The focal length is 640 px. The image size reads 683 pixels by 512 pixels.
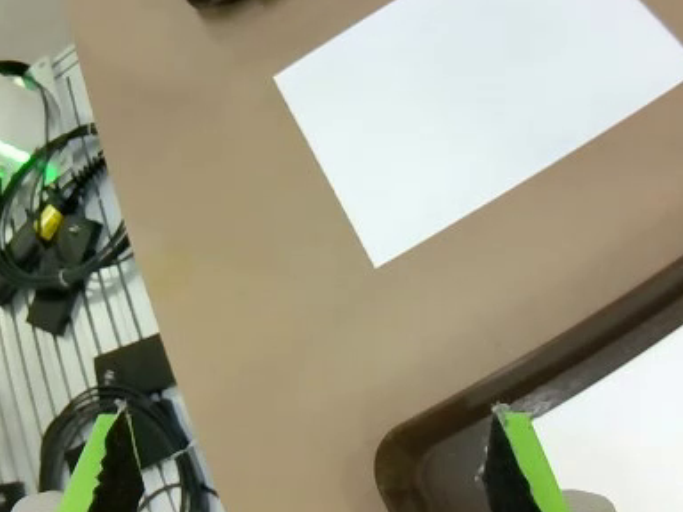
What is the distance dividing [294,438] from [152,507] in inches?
10.76

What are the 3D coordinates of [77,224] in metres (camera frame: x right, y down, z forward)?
(-0.327, -0.037, 0.751)

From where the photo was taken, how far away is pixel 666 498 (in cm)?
35.1

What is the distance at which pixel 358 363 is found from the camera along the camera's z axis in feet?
1.485

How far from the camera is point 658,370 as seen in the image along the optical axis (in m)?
0.376

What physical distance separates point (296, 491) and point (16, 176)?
611 mm

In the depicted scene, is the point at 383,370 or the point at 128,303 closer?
the point at 383,370

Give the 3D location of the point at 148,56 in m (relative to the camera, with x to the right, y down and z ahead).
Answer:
(-0.199, -0.207, 0.622)

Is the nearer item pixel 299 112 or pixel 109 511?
pixel 109 511

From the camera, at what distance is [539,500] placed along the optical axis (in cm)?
10.1

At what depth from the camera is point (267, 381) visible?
1.546ft

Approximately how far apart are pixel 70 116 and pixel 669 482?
33.18 inches

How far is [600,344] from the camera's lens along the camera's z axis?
0.392 meters

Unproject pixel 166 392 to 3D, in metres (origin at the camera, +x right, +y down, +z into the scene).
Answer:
(-0.185, 0.146, 0.655)

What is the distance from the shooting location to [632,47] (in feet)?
1.480

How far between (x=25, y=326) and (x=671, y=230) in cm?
73.4

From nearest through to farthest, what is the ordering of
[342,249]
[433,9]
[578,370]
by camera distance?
[578,370]
[342,249]
[433,9]

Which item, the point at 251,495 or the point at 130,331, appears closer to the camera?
the point at 251,495

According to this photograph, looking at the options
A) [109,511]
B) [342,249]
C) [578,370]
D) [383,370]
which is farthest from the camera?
[342,249]

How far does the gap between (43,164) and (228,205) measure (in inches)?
16.66

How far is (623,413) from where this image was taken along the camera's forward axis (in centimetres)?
37.6

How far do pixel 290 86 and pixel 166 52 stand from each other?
16.1cm

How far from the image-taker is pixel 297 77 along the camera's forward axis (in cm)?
54.7
